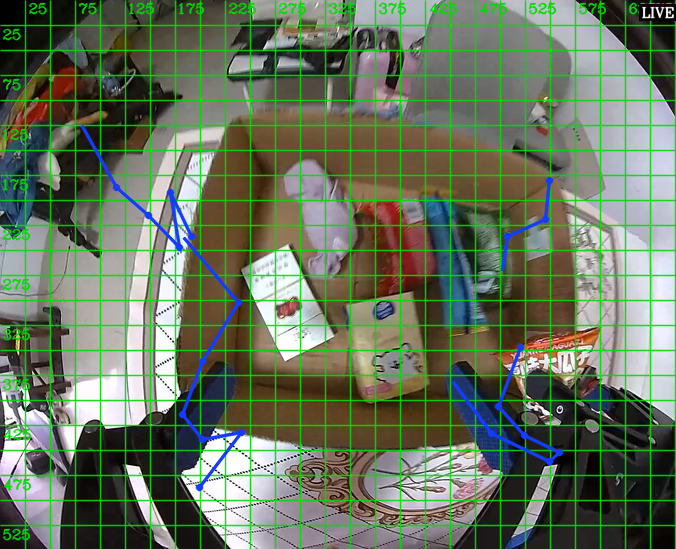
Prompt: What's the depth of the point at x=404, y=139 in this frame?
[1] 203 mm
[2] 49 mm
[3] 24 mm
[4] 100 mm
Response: [1] 203 mm

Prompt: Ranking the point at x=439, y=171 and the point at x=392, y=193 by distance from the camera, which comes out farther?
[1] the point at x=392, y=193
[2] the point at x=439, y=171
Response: [1] the point at x=392, y=193

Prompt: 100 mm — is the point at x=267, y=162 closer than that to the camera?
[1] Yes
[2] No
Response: [2] No

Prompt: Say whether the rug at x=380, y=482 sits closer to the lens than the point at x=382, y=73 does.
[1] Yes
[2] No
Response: [1] Yes

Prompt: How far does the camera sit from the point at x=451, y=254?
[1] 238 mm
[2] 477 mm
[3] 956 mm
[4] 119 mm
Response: [1] 238 mm

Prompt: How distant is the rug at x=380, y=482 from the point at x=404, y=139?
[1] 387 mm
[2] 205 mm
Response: [1] 387 mm

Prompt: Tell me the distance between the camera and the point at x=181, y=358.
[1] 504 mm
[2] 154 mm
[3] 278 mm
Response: [2] 154 mm

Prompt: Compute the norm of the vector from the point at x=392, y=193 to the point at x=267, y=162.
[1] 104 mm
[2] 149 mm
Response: [2] 149 mm

